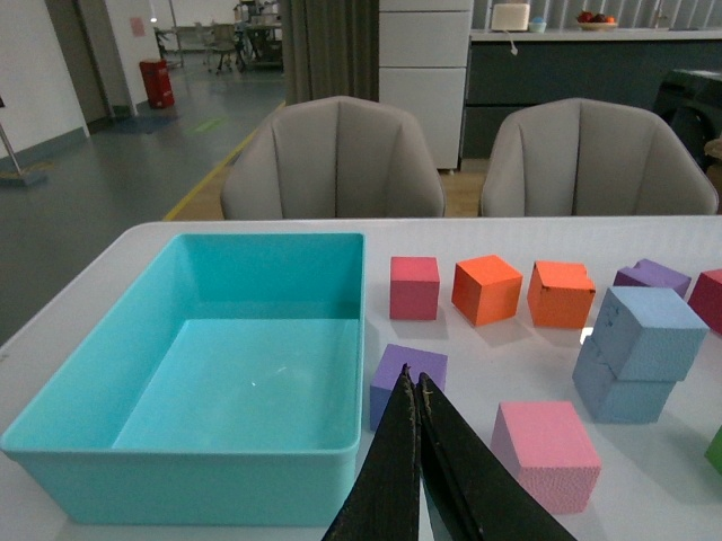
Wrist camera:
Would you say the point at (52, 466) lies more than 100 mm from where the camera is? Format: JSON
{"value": true}
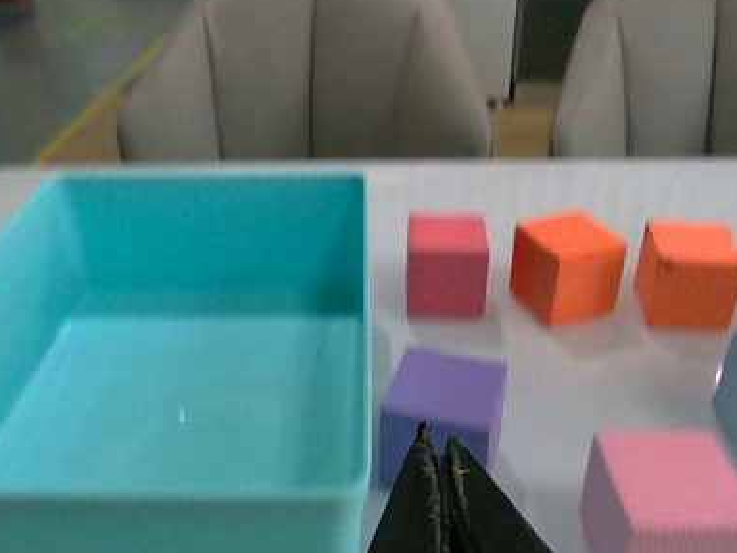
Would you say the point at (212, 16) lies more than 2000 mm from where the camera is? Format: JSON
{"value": false}
